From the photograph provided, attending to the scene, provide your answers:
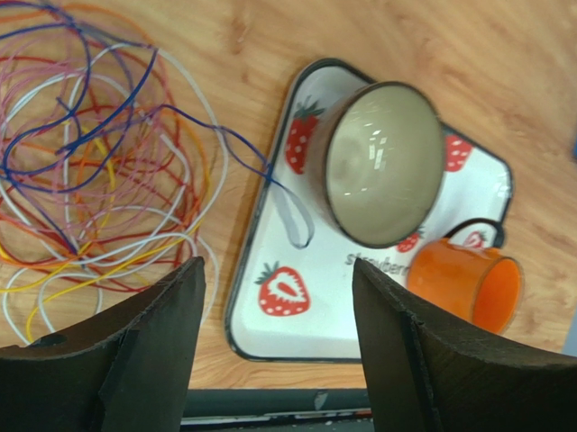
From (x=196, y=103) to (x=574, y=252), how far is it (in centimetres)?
70.5

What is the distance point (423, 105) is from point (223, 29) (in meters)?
0.166

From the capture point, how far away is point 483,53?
0.446m

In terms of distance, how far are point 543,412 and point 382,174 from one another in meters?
0.318

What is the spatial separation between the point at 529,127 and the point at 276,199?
0.402m

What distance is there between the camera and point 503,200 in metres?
0.502

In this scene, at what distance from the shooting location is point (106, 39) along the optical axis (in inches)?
9.62

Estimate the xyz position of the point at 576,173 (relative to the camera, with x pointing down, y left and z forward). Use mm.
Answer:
(-68, -460, 625)

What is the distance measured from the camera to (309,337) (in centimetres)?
38.1

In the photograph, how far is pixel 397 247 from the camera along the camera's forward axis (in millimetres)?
425

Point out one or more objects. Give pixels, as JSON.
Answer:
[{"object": "cables", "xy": [53, 153]}, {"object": "blue cable strand", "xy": [251, 162]}]

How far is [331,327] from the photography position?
1.294 feet

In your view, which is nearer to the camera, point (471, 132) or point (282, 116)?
point (282, 116)

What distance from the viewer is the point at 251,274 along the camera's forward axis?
32.8 centimetres

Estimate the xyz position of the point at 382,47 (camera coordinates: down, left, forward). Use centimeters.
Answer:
(-15.8, -8.8, 36.6)

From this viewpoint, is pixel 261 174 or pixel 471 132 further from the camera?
pixel 471 132

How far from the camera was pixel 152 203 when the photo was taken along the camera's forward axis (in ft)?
0.913

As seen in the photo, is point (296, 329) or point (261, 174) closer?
point (261, 174)
